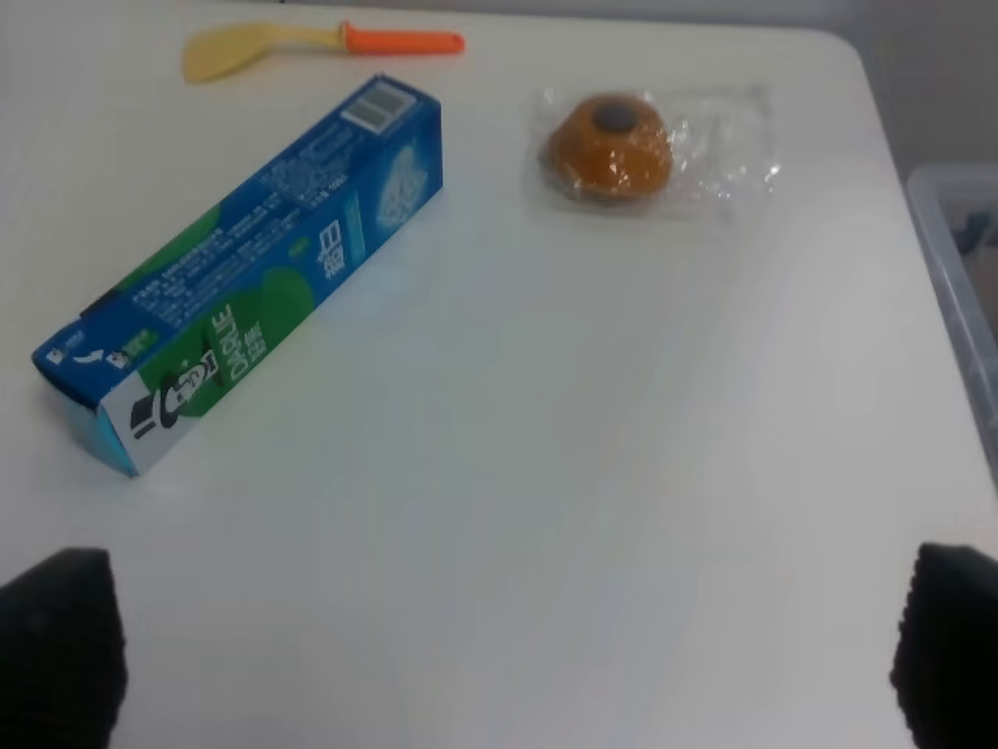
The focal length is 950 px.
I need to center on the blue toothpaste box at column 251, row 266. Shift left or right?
left

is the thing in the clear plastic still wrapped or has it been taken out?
it's still inside its clear plastic wrapper.

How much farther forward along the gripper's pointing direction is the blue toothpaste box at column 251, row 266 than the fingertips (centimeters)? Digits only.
31.9

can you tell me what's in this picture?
a white table with a blue and green box, a yellow spatula with an orange handle and a brown item in clear plastic, with dark gripper fingers at the bottom edges.

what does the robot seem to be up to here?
it looks like it's getting ready to pick something up from the table, with nothing in its gripper yet.

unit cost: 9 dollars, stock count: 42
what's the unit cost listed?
9 dollars

